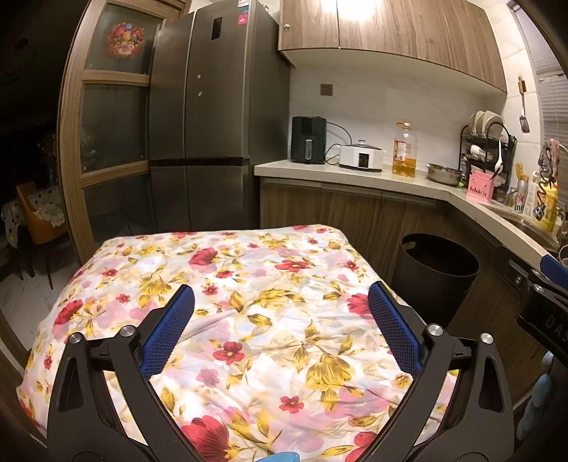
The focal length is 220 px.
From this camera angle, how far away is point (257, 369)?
0.242 metres

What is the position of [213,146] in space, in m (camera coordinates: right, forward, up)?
(-0.329, 0.969, 0.387)

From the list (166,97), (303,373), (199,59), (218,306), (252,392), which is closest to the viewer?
(252,392)

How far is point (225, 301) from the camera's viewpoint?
35.8cm

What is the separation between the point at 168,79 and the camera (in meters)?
0.912

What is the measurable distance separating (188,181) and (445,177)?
1525 millimetres

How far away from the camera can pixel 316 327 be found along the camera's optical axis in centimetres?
31.6

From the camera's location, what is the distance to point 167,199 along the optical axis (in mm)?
1191

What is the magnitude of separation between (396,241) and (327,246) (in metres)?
0.572

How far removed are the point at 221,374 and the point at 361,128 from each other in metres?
1.542

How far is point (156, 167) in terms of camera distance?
1145 mm

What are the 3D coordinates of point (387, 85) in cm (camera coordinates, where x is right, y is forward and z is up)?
(74.9, 114.9, 98.7)

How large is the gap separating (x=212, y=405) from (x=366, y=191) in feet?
3.223

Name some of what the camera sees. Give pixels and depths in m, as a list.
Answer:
- floral cloth (249, 302): 0.362 m
- tall grey fridge (209, 124): 0.933 m

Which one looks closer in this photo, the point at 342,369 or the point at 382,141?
the point at 342,369

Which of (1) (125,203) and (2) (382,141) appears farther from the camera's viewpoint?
(2) (382,141)

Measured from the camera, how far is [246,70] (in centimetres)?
80.2

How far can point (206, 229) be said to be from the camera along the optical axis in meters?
1.165
